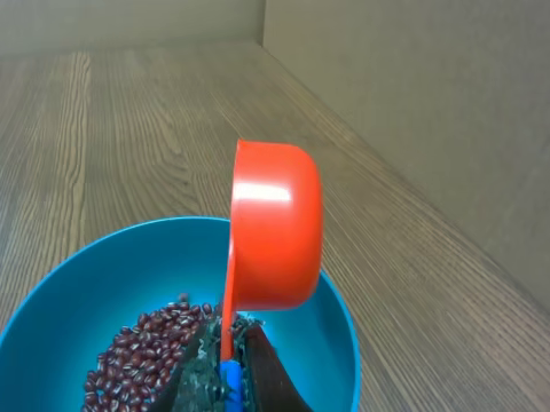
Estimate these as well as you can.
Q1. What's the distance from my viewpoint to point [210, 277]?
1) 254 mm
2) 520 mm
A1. 1

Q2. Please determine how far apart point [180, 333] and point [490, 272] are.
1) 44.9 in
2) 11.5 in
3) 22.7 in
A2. 2

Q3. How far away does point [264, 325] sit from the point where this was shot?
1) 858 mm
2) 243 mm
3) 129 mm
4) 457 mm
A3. 2

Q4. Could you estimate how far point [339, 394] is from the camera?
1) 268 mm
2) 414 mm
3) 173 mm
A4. 3

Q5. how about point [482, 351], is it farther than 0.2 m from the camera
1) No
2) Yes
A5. 2

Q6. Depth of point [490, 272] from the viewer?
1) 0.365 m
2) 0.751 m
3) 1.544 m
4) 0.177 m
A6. 1

